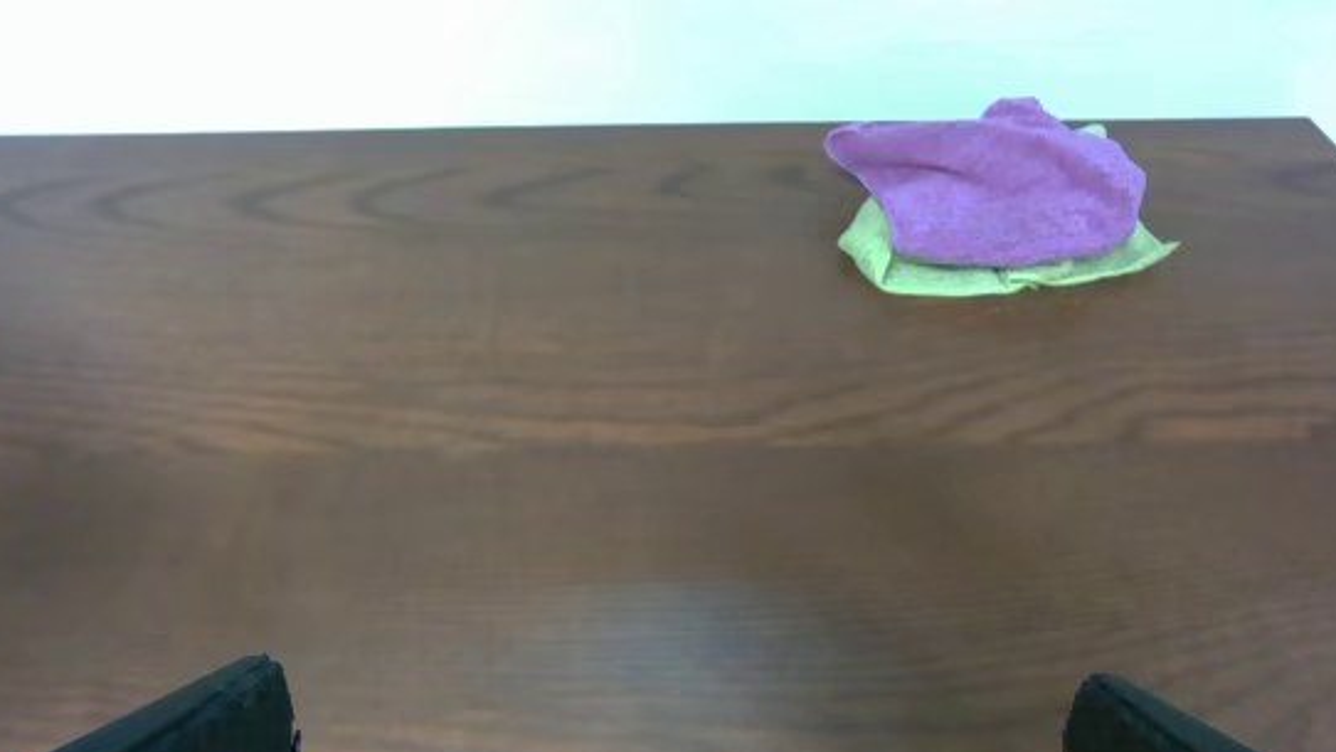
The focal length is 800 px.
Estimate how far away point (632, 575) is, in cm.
41.3
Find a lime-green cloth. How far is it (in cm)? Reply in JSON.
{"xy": [908, 279], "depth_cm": 54.2}
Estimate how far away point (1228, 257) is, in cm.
56.5
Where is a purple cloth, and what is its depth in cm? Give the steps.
Location: (1006, 193)
Edges: (879, 203), (1133, 164)
Size in the image = sqrt((1133 - 879)**2 + (203 - 164)**2) = 257 px
True size ~ 16.8 cm
Depth = focal length * true size / size in the image = 800 * 16.8 / 257 = 52.3 cm
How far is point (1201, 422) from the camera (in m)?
0.472
